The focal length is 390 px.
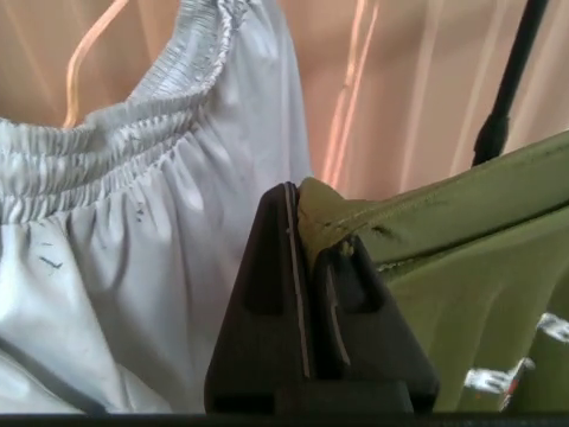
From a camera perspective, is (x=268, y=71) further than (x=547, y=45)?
No

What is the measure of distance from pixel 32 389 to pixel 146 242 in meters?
0.09

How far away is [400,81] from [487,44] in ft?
0.71

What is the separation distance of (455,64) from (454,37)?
5.9 centimetres

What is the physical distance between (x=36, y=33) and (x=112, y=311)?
0.41 metres

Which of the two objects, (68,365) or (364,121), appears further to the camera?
(364,121)

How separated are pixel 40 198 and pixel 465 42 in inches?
32.58

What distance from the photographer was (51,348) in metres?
0.16

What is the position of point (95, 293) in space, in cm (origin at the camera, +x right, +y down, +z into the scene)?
(-9.4, 4.0, 18.8)

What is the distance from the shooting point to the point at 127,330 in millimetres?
223

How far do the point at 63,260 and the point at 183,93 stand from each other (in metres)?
0.10

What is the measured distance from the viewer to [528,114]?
0.97 meters

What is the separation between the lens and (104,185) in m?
0.18

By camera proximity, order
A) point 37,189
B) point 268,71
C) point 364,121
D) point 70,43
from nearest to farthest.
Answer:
1. point 37,189
2. point 268,71
3. point 70,43
4. point 364,121

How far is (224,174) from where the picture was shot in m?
0.30

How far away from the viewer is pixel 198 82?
22.6 cm

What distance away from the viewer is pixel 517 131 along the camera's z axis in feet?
3.28

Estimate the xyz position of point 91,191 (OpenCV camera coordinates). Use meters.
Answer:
(-0.090, -0.010, 0.177)

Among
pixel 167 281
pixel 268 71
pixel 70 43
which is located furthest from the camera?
pixel 70 43

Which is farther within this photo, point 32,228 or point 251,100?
point 251,100

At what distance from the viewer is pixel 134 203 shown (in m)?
0.20

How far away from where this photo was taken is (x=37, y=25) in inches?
17.50

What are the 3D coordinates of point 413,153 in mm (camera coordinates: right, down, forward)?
(275, -130, 856)
